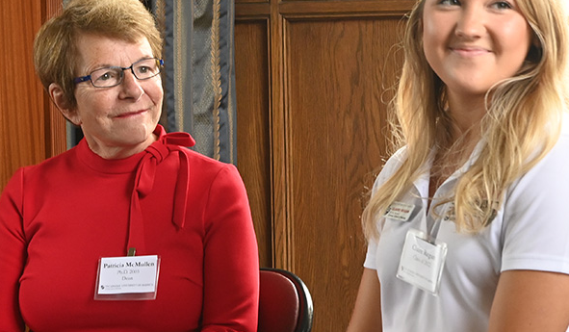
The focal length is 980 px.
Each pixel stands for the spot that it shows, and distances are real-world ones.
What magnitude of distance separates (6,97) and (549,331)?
59.6 inches

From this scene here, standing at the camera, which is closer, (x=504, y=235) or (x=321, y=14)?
(x=504, y=235)

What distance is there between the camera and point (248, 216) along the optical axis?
6.59 feet

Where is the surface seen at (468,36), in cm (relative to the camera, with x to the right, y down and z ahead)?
(29, -21, 160)

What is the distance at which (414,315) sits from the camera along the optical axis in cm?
157

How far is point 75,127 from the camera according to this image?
2894 mm

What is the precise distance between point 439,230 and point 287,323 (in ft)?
1.63

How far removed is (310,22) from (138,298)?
1.42 meters

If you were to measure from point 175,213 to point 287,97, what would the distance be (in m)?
1.20

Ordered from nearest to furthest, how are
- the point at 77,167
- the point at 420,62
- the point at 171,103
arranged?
the point at 420,62 < the point at 77,167 < the point at 171,103

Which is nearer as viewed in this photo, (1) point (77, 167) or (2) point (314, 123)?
(1) point (77, 167)

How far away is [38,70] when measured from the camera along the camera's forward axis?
2152 millimetres

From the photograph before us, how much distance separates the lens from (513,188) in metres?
1.48

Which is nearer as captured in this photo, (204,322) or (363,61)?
(204,322)

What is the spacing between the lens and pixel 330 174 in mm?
3128

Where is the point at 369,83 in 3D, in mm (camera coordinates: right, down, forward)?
(265, -259, 3109)

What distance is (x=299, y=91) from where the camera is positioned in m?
3.14

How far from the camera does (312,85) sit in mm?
3134

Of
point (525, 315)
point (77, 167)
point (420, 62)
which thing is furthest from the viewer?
point (77, 167)

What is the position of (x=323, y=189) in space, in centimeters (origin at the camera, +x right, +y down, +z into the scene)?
(13, 7, 313)

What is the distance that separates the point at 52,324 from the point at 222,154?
110 cm

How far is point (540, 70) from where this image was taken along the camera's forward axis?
1.60m

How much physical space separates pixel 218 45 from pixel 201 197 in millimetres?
1054
